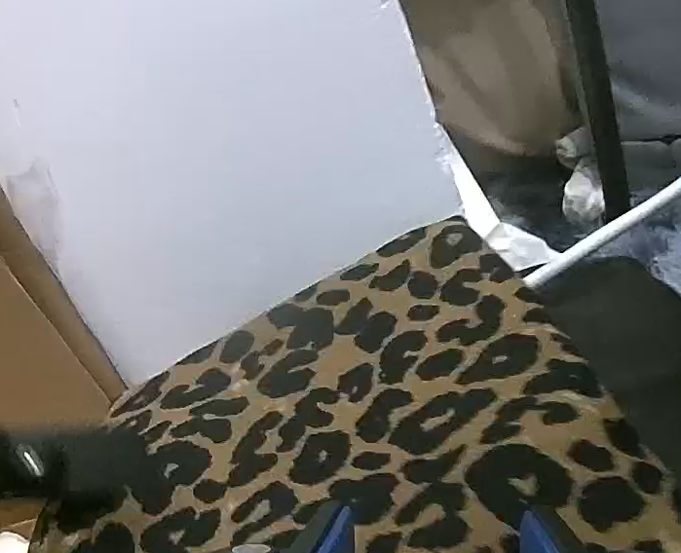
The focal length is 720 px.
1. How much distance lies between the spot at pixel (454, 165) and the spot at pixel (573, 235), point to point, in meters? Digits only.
0.171
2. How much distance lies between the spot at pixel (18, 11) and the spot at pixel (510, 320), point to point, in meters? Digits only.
0.261
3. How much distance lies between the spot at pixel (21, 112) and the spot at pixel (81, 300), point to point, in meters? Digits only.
0.101
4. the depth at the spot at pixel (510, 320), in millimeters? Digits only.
259
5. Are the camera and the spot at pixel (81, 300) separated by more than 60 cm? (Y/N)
N
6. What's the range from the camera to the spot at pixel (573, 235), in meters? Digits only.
0.490
